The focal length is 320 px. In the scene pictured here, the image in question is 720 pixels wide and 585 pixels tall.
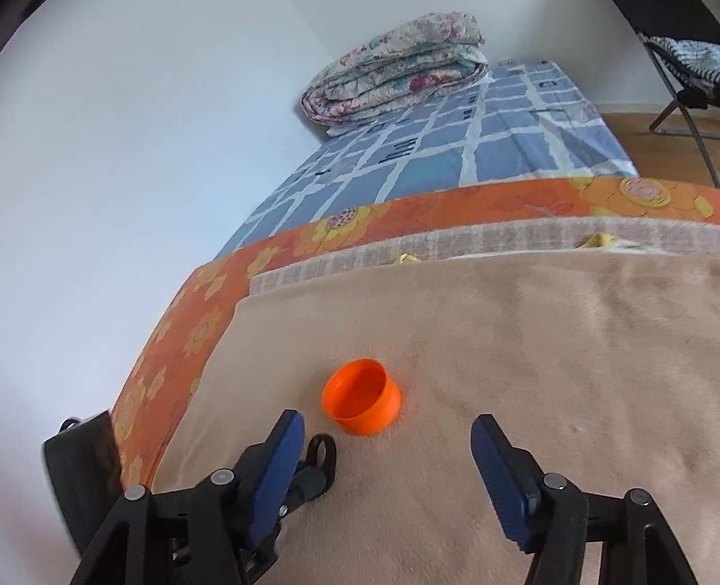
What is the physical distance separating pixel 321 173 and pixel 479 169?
0.525 metres

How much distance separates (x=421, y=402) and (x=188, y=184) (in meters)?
0.948

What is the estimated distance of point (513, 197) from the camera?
1.011 feet

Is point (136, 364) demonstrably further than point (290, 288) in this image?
Yes

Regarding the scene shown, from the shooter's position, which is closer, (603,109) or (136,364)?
(136,364)

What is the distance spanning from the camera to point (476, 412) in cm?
16.0

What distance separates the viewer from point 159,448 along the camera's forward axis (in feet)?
1.099

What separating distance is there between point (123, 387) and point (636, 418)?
92.4 cm

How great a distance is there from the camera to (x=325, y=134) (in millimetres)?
1290

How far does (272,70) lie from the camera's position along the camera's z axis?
107.0 cm

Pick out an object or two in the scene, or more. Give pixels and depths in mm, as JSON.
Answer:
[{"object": "folded quilt", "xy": [396, 72], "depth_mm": 950}, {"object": "orange flowered sheet", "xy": [184, 334], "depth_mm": 530}]

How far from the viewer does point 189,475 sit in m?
0.245

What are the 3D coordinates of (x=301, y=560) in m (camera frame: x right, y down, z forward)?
(-0.040, 0.163, 0.142)

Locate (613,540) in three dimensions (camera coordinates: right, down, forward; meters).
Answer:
(0.064, 0.061, 0.042)

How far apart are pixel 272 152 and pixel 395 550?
1.214 metres

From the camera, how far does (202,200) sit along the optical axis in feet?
2.861

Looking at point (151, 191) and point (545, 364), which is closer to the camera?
point (545, 364)

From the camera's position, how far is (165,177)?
0.771 metres
